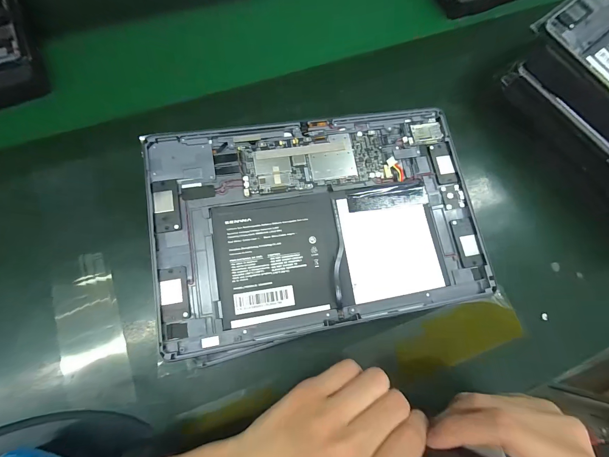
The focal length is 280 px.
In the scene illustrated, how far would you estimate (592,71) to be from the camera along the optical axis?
0.249 meters

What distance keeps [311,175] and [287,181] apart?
2.0cm

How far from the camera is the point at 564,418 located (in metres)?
0.168

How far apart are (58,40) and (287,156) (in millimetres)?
430

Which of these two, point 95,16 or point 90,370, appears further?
point 95,16

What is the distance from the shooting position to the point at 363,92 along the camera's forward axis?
0.339 meters

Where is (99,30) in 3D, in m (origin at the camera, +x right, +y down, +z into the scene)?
(-0.336, -0.324, 0.455)

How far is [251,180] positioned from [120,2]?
1.722 ft

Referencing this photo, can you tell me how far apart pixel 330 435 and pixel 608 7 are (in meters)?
0.449

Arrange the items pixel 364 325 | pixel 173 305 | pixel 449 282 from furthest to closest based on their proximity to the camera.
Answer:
pixel 364 325, pixel 449 282, pixel 173 305

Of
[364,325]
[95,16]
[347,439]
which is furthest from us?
[95,16]

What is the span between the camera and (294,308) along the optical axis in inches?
8.00

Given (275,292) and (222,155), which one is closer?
(275,292)

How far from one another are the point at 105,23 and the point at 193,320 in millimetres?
549

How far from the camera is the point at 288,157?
230 mm

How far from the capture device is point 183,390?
228 mm

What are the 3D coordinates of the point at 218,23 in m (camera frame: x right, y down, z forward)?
(-0.199, -0.473, 0.643)

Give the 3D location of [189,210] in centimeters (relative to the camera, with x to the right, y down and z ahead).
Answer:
(-8.8, -1.4, 21.2)

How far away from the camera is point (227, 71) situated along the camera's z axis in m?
0.680

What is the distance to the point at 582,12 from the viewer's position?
26.5cm

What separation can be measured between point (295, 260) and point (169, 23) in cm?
62.5

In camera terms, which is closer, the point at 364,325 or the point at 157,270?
the point at 157,270

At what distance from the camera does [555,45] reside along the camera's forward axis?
0.831 ft
